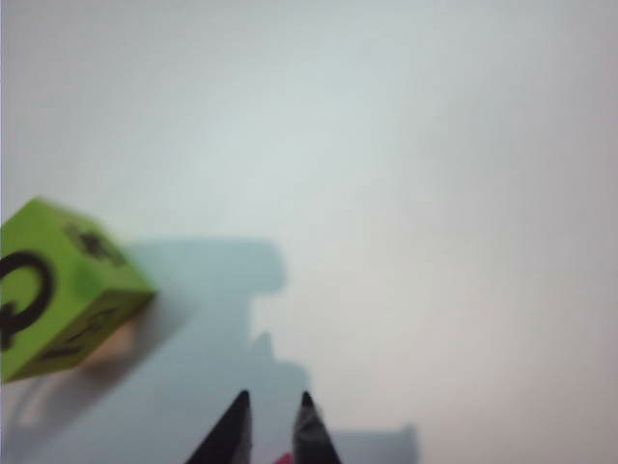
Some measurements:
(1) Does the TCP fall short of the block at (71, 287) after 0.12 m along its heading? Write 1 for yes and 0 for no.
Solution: 0
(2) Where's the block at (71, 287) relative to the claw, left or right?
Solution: left
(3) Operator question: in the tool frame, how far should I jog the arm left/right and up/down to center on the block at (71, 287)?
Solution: left by 0.087 m / down by 0.022 m
